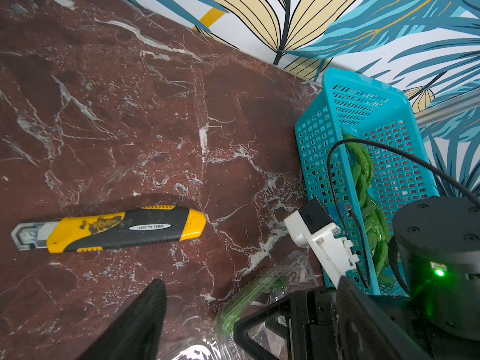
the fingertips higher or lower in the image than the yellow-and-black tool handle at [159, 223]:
lower
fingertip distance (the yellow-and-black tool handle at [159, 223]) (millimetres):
160
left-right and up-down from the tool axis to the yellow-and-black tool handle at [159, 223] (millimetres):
left: 92, down: 68
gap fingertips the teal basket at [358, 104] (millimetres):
403
